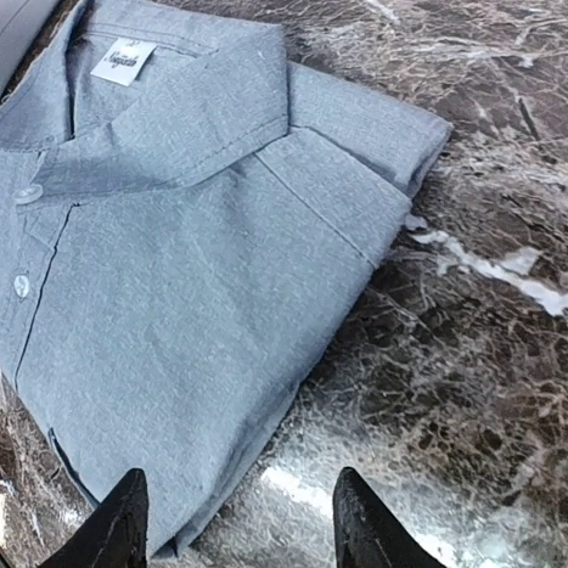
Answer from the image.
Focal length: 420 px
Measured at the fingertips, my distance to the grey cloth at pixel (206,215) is 9 cm.
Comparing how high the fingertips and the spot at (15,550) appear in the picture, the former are higher.
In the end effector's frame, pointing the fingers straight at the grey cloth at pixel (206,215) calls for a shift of 1 cm left and 4 cm up.
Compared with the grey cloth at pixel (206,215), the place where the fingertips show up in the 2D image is lower.
